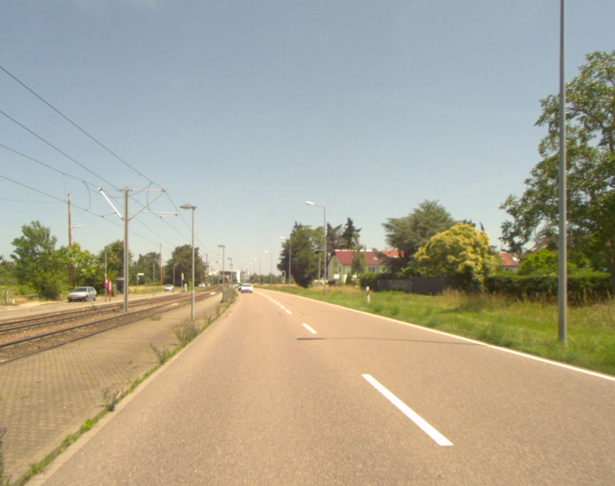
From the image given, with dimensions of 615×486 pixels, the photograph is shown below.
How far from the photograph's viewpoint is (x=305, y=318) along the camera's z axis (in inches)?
727

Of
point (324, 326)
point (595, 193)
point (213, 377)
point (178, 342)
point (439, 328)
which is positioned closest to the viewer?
point (213, 377)

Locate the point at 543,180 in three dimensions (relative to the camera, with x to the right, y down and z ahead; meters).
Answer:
(12.01, -3.11, 24.43)

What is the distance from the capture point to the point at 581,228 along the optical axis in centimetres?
2201

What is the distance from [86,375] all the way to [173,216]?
19.4 meters

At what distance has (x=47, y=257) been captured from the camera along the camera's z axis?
124 feet

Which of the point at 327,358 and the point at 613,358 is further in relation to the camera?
the point at 327,358

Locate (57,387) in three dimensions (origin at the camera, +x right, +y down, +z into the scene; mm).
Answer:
(-3853, 2208, 6075)

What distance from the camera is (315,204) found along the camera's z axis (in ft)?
130

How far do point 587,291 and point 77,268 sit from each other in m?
46.1

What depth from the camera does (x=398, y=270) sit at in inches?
2159

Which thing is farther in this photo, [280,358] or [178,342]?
[178,342]

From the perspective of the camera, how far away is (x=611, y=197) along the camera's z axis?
20624mm

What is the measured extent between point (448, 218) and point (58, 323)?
50727 mm

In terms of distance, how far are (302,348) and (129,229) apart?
59.1ft

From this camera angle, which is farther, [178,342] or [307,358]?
[178,342]

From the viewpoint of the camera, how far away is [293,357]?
9.22m

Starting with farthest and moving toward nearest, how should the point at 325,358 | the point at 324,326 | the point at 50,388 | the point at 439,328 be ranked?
the point at 324,326 > the point at 439,328 > the point at 325,358 > the point at 50,388

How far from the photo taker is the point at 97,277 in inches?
2009

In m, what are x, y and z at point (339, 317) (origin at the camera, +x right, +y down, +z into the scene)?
(1.24, 3.28, 18.71)

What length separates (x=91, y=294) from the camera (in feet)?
127

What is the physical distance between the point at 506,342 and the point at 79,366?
9333 mm

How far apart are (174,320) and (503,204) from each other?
1594 centimetres
